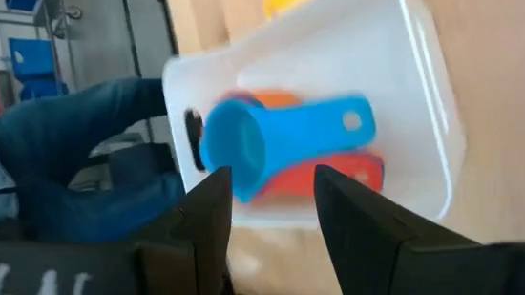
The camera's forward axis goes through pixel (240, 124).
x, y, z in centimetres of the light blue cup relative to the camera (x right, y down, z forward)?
[1.3, 1.0, 21.0]
